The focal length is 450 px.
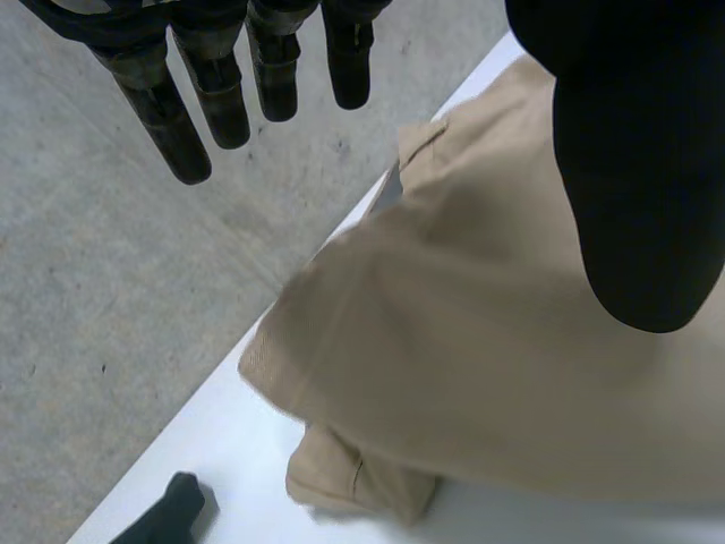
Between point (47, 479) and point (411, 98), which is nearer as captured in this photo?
point (47, 479)

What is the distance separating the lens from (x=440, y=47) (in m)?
0.74

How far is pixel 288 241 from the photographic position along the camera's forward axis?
0.61m

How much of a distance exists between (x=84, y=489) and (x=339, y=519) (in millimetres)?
426

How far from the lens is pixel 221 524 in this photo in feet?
0.92

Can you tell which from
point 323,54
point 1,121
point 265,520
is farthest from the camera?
point 323,54

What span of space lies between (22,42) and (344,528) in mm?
560

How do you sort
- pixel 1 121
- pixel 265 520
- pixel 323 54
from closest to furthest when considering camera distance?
pixel 265 520, pixel 1 121, pixel 323 54

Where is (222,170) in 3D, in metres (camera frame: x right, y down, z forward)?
(-0.180, -0.134, 0.566)

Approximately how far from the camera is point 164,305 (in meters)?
0.53

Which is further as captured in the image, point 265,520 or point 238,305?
point 238,305

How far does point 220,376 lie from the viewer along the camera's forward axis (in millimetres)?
515

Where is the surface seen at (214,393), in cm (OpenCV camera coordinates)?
(-16.3, 12.9, 48.6)

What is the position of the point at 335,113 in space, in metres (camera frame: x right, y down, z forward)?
(-0.040, -0.236, 0.647)

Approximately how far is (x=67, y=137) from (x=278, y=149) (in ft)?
0.79

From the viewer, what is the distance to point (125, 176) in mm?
508

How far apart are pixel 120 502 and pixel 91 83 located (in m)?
0.45

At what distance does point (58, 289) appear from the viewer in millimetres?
477

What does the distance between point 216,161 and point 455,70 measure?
44.4 centimetres

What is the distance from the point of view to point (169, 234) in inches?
21.00

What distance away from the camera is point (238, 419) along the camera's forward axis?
383mm

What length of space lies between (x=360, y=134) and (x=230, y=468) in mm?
501

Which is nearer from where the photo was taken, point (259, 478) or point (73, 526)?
point (259, 478)
